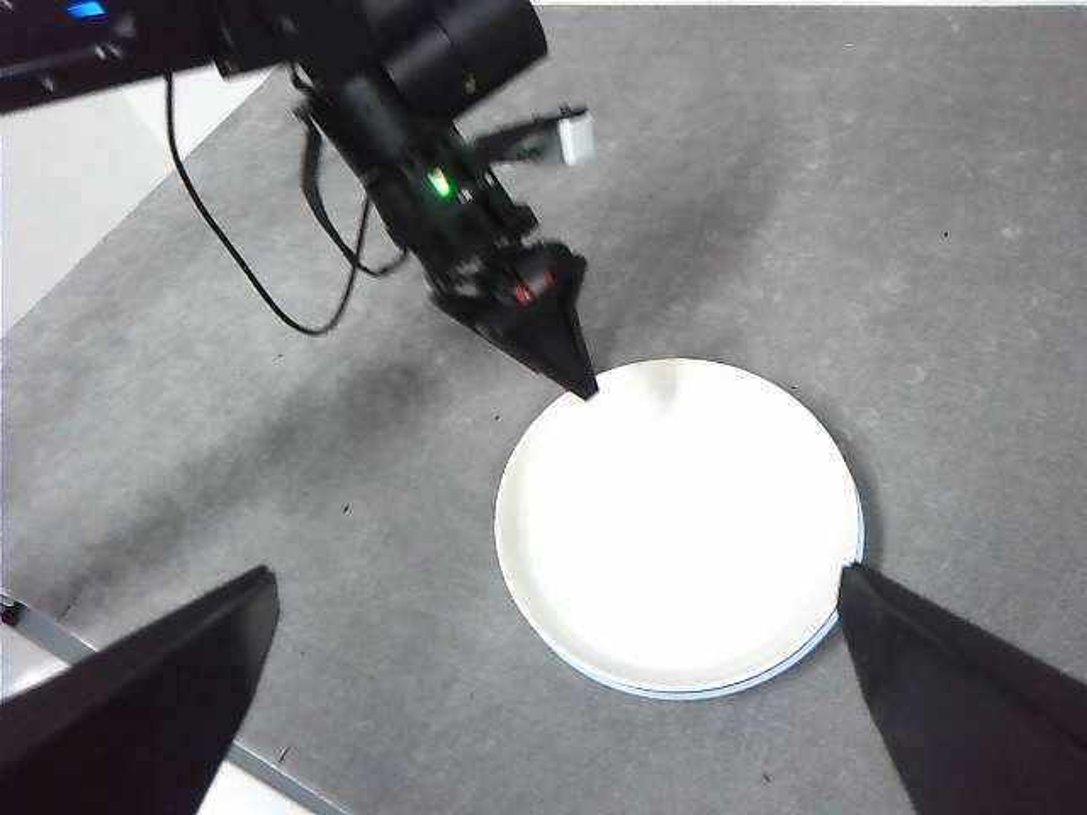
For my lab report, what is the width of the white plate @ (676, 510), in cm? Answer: 20.1 cm
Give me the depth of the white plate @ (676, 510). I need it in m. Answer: 0.460 m
